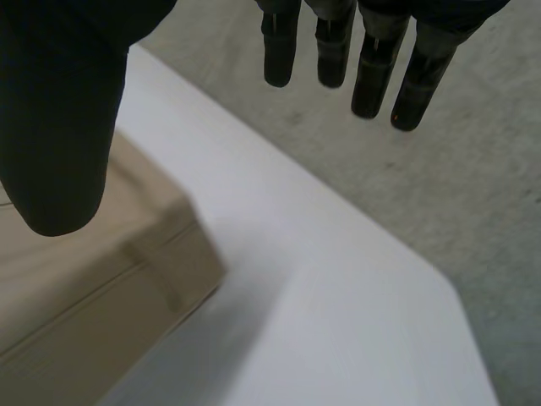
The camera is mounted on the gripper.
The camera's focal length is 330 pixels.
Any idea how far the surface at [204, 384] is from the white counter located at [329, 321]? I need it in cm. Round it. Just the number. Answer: 15
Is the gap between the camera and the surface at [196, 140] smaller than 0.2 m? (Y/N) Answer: N
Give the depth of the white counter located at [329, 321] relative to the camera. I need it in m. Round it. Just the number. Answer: 0.33
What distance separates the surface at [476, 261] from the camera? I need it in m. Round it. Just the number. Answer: 0.64
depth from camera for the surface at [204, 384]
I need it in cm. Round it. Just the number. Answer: 21
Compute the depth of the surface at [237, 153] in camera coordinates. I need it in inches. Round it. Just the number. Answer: 22
